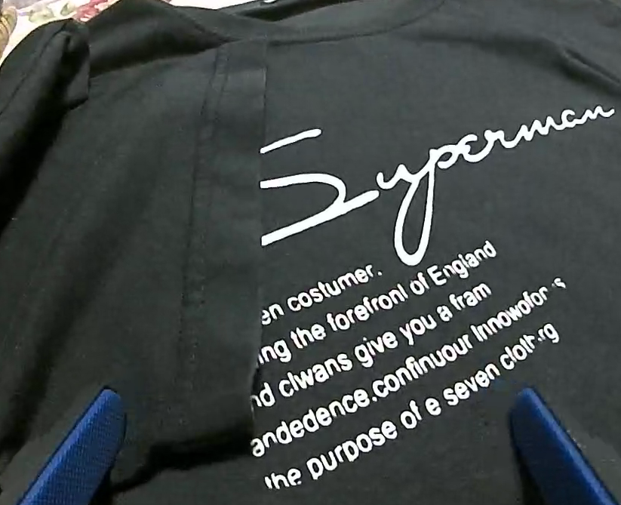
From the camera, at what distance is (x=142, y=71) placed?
0.640ft

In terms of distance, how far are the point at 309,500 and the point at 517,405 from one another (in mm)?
53

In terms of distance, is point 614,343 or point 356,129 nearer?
point 614,343

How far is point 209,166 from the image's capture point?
0.152 meters

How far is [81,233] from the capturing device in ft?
0.431

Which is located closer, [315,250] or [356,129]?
[315,250]

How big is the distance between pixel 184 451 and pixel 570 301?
0.112 m

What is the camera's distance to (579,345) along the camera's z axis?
11.3 cm

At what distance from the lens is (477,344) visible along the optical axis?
115 millimetres

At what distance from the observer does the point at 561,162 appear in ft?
0.512

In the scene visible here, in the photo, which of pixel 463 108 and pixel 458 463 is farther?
pixel 463 108

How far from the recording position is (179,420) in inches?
4.03

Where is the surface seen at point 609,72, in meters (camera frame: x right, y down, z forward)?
(0.150, -0.092, 0.188)

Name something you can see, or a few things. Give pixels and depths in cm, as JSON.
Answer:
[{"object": "black shirt", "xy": [480, 177], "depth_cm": 15.1}]

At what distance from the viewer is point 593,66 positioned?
0.191 metres

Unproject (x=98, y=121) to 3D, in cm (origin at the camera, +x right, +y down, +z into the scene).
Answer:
(-8.6, -5.4, 17.2)

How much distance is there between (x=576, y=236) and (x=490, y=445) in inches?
3.03

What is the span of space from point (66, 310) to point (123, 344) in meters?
0.021
